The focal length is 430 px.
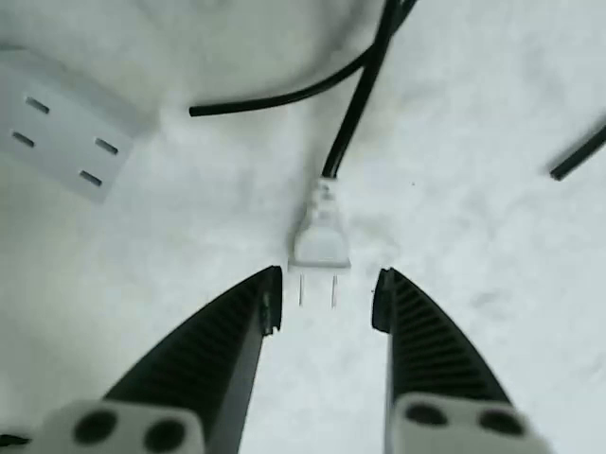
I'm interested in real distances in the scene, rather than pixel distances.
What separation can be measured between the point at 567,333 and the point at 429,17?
0.142 metres

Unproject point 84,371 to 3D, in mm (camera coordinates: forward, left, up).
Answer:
(184, 91, -64)

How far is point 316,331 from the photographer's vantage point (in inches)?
7.06

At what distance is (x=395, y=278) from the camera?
124 millimetres

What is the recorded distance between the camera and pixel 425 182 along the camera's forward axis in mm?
155

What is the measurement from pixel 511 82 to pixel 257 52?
8.4 centimetres

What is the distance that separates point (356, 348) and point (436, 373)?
0.098 metres

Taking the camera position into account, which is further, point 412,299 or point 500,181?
point 500,181

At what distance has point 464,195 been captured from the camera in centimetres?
15.7

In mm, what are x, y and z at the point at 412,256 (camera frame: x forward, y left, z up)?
(167, -44, -14)

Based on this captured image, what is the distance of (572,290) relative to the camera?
17.5cm

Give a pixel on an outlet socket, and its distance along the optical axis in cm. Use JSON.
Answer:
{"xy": [60, 132], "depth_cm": 14.5}

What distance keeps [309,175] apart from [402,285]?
0.175 feet

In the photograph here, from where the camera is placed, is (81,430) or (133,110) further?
(133,110)

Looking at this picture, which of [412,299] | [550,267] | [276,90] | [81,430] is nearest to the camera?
[81,430]

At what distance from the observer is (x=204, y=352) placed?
0.096 meters

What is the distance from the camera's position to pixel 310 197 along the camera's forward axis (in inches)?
6.14

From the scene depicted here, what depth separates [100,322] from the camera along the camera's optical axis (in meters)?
0.175

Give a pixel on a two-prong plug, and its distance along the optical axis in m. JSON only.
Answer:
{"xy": [321, 239], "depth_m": 0.155}
